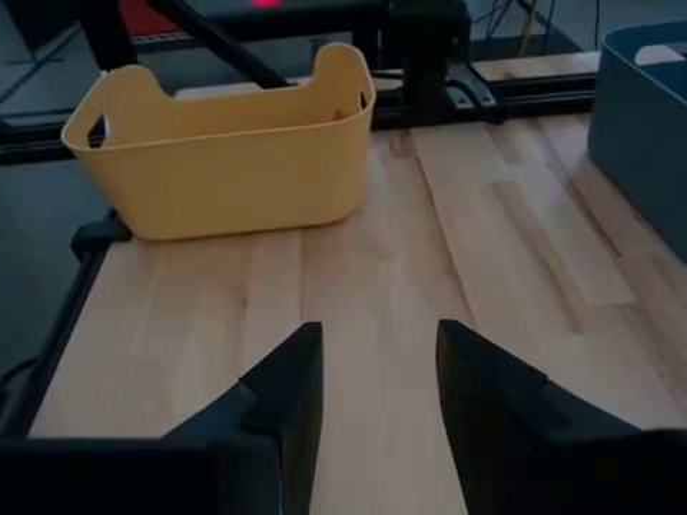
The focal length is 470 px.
The estimated depth of point 483,66 from the camera is 28.4 in.
In camera coordinates, point 636,236 has a depth of 17.0 in.
In camera coordinates, point 73,429 has a depth of 12.6 in.
From the viewpoint of this photo, point 16,35 is 137.5 in away.
The real-world distance between point 73,429 and point 16,35 is approximately 171.7 in.
